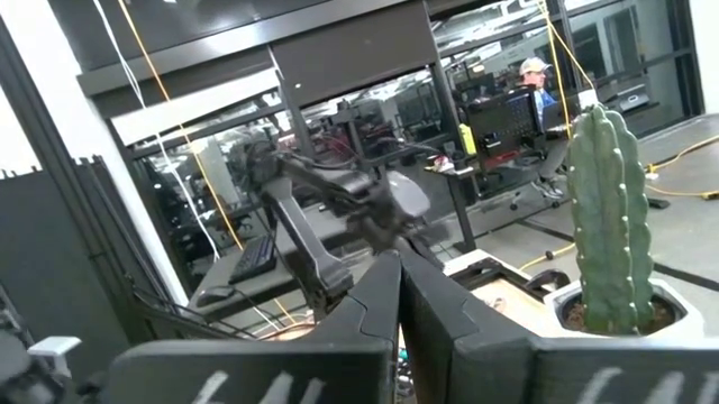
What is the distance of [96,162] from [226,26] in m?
1.530

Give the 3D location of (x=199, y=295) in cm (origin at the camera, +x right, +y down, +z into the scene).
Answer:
(-50.6, 28.8, 108.6)

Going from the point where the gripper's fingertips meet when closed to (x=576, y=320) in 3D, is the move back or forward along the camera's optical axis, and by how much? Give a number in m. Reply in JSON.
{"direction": "forward", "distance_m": 0.301}

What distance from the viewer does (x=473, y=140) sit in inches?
92.11

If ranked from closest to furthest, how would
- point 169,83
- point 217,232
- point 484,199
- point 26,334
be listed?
1. point 26,334
2. point 169,83
3. point 217,232
4. point 484,199

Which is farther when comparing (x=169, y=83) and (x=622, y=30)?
(x=622, y=30)

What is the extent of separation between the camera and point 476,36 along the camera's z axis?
3541 millimetres

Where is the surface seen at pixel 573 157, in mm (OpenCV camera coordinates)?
(211, -44, 367)

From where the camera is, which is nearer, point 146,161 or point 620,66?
point 146,161

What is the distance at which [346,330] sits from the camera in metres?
0.059

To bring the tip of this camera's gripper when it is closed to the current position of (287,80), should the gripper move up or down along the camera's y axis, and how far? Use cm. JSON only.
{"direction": "up", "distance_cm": 109.1}

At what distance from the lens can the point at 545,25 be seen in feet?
11.893

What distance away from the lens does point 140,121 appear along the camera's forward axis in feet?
10.160

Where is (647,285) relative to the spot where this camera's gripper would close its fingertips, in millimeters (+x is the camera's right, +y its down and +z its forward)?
(279, 69, 259)

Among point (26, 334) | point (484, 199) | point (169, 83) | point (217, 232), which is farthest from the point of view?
point (484, 199)

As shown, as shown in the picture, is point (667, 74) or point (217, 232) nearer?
point (217, 232)

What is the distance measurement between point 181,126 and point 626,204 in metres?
3.465

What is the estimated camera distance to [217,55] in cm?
301.0

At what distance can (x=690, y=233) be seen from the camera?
2.157 m

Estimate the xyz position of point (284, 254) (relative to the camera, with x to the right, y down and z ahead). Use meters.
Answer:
(-0.243, 0.158, 1.069)

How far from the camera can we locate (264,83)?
3212 millimetres

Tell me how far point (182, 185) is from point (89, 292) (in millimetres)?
1138

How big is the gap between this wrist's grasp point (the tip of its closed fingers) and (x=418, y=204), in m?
0.452

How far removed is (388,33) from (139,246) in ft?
9.371

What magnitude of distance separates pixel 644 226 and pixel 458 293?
0.382 metres

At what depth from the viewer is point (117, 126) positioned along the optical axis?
3067mm

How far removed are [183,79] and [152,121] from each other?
1.525 feet
